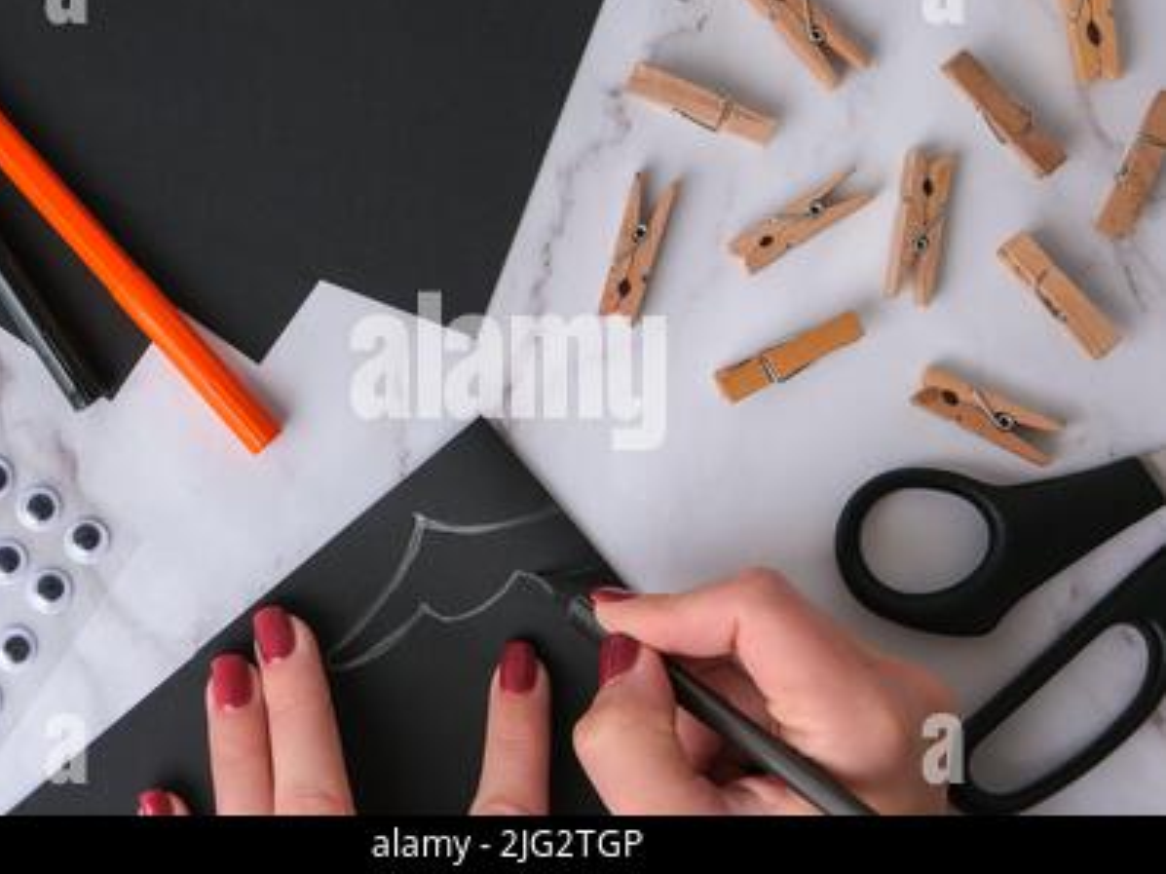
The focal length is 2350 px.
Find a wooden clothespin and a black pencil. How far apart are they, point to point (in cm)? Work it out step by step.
Wooden clothespin: pixel (921, 223), depth ≈ 68.8 cm
Black pencil: pixel (726, 720), depth ≈ 62.3 cm
Gap across the image ≈ 15.1 cm
Depth gap = 68.8 − 62.3 = 6.5 cm
Total distance = √(gap across the image² + depth gap²) = √(15.1² + 6.5²) = 16.4 cm
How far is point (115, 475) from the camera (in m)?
0.684
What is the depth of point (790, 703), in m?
0.625
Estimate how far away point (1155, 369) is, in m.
0.694
